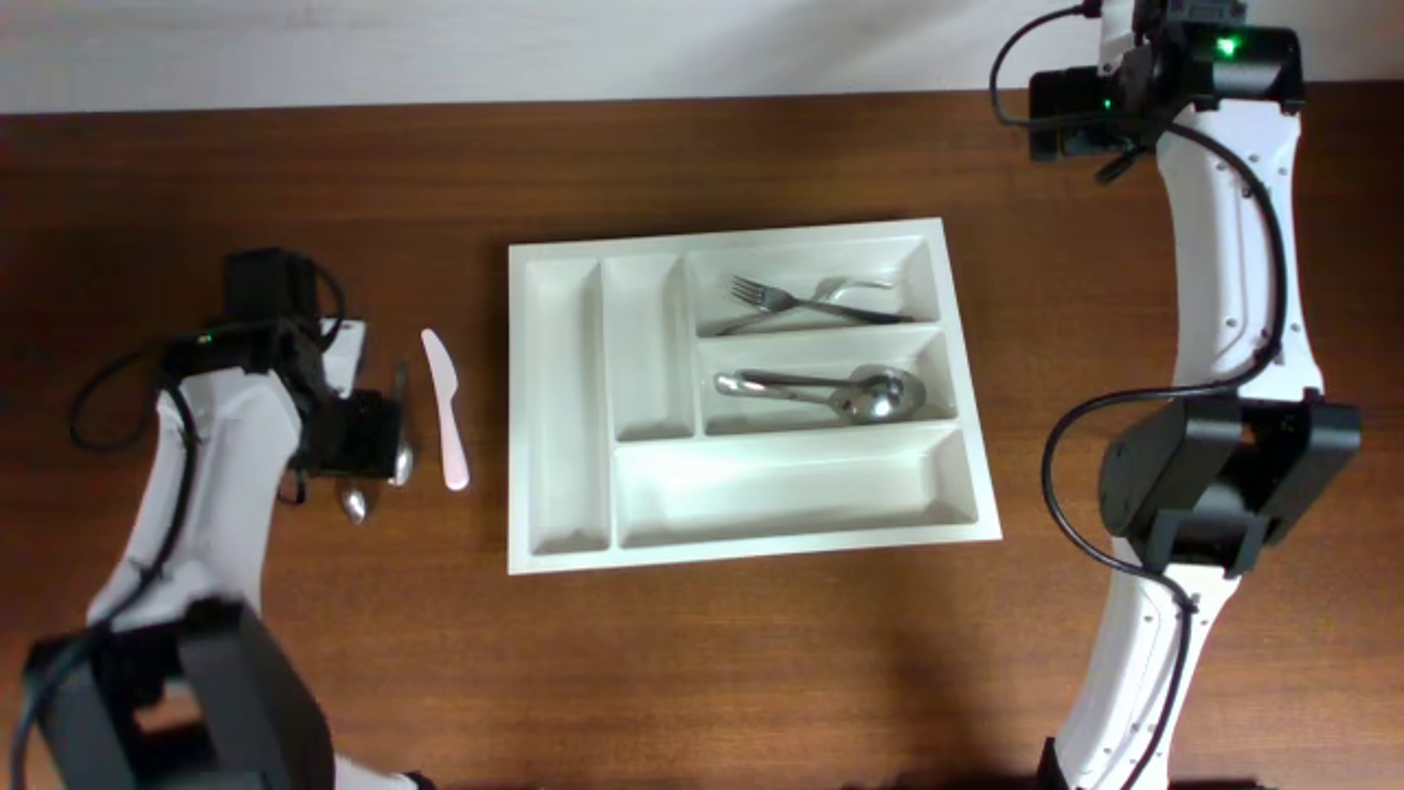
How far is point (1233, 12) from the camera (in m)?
0.632
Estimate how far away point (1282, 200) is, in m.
0.556
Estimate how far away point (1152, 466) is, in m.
0.554
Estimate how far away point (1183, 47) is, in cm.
58.4
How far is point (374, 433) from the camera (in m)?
0.769
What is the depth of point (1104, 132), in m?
0.760
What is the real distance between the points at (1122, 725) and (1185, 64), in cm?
40.8
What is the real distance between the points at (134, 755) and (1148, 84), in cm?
64.8
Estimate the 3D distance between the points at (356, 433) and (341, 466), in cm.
2.7
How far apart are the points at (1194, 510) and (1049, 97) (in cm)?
37.4
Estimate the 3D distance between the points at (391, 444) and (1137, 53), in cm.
59.6
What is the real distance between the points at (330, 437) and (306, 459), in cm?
3.2
